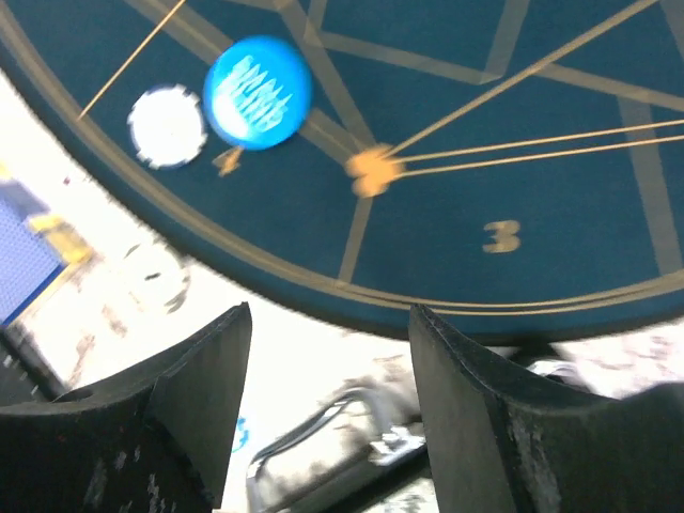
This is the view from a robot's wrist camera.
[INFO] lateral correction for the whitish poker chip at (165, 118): left
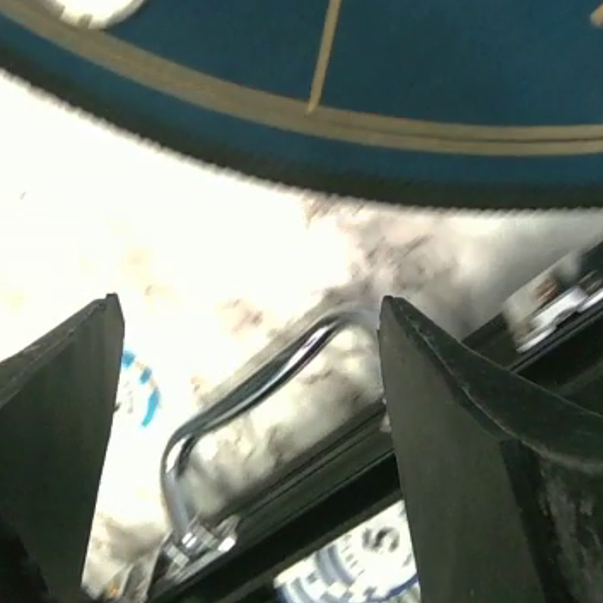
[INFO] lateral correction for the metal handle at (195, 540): left
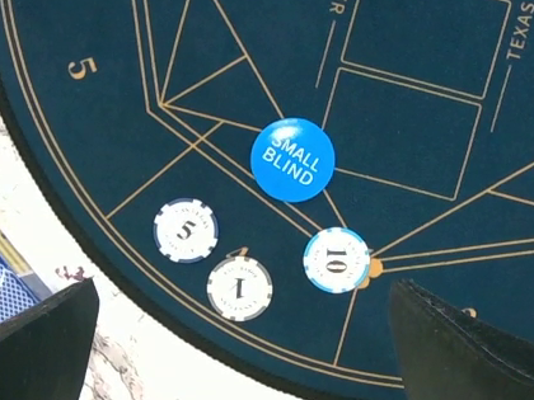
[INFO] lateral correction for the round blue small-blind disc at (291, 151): right
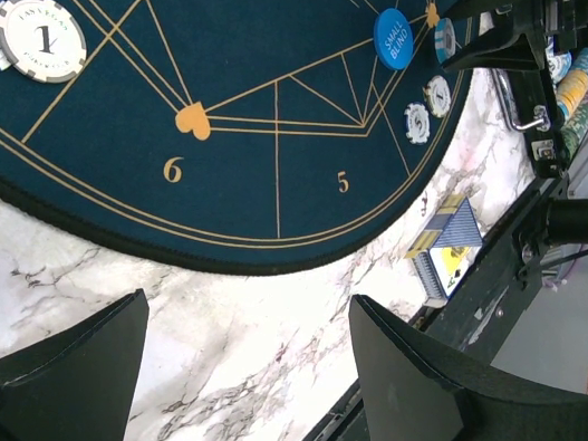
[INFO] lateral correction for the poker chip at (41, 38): left
